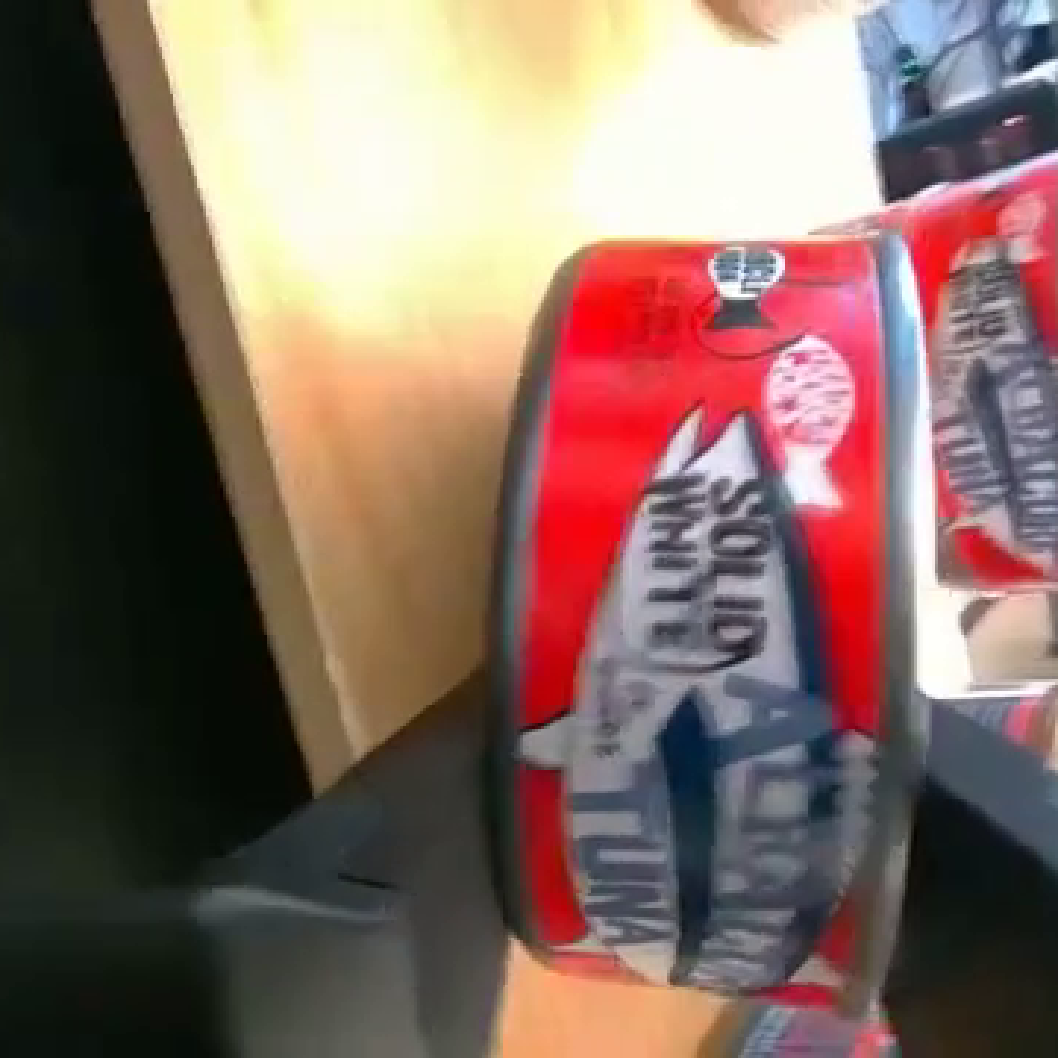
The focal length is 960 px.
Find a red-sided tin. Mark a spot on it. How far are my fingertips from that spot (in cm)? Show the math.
Where the fingertips would meet: at (685, 698), depth ≈ 10.9 cm
Red-sided tin: at (712, 721), depth ≈ 7.6 cm
Forward = object depth - fingertip depth = 7.6 - 10.9 = -3.3 cm
Right of the fingertips ≈ -0.1 cm
Down from the fingertips ≈ -0.4 cm
Straight-line distance = √(forward² + right² + down²) = √((-3.3)² + (-0.1)² + (-0.4)²) = 3.3 cm
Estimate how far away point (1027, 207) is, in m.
0.163
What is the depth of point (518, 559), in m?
0.081
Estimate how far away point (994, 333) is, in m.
0.161
